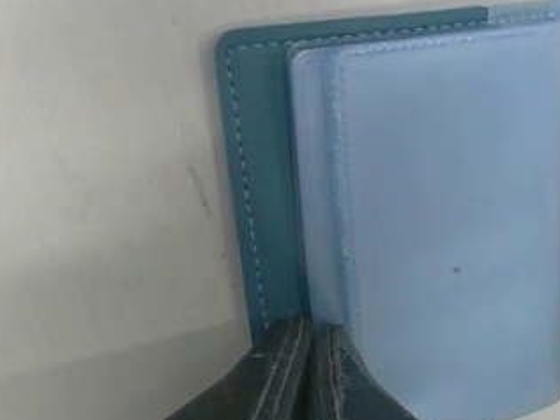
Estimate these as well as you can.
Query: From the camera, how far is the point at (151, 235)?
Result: 14 cm
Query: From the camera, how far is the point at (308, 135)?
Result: 14 cm
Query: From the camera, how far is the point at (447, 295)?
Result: 15 cm
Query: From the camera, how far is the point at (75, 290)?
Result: 14 cm
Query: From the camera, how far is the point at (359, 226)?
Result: 14 cm
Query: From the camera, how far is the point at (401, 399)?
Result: 15 cm
